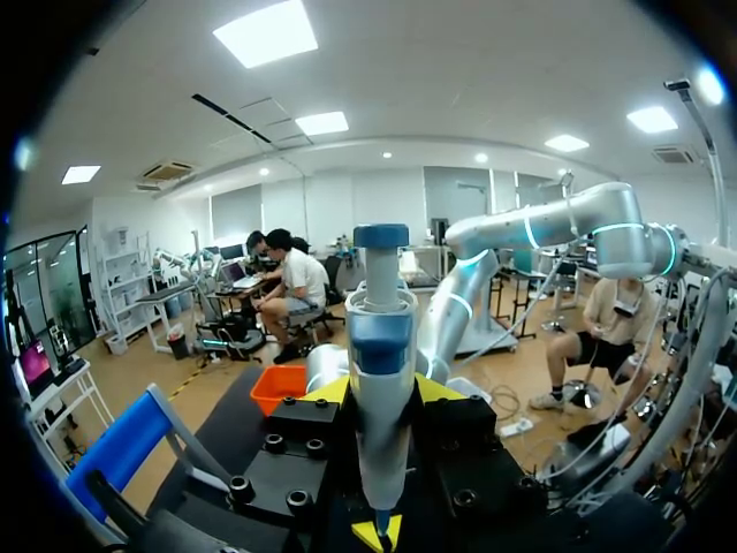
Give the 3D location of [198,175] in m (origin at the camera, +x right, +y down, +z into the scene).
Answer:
(-3.251, -2.019, 3.120)

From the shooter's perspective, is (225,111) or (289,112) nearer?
(225,111)

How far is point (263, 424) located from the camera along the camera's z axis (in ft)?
1.695

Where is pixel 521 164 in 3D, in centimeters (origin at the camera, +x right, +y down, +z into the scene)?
(293.2, -260.3, 402.2)

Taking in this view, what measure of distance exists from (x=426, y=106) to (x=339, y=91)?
1065mm

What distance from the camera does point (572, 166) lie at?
3.369 m

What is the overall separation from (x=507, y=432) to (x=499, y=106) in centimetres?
318.9

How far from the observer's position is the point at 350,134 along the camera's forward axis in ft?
10.060

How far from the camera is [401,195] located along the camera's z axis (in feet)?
16.448

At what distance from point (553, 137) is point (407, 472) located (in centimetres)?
434.5

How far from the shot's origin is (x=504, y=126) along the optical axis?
2560 millimetres

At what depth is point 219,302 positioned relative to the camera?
2.083m

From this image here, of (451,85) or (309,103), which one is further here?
(309,103)

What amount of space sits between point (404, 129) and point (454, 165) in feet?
7.085

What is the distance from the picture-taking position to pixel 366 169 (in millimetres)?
4813

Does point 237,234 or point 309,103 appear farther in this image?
point 237,234

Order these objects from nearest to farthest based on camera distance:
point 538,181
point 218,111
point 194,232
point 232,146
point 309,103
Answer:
point 218,111, point 309,103, point 194,232, point 232,146, point 538,181

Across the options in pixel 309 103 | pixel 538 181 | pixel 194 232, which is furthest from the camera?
pixel 538 181

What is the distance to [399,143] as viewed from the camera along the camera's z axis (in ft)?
10.993

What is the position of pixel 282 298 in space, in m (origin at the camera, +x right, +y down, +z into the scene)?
(-0.895, 0.094, 2.113)

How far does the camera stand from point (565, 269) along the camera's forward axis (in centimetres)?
236.6

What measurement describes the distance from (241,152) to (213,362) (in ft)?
9.912

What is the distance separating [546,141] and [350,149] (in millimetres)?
3271
